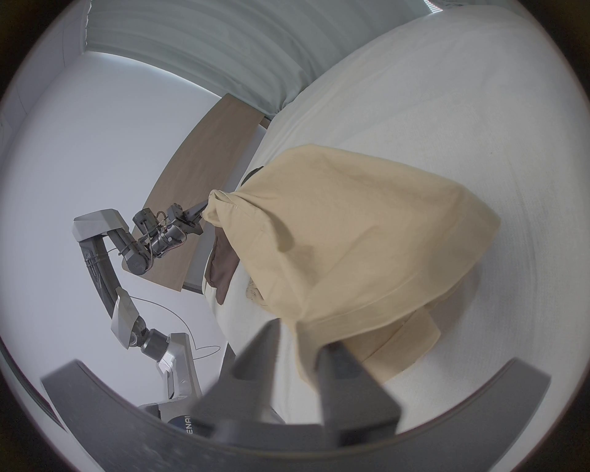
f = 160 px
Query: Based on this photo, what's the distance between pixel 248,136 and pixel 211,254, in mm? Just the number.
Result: 993
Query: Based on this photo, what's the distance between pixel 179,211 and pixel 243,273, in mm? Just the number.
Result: 230
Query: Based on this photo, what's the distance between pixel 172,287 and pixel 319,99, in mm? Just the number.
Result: 1190
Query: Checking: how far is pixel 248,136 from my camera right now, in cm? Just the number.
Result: 109.0
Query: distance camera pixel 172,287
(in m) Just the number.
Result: 0.755
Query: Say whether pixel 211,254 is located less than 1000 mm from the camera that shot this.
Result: Yes
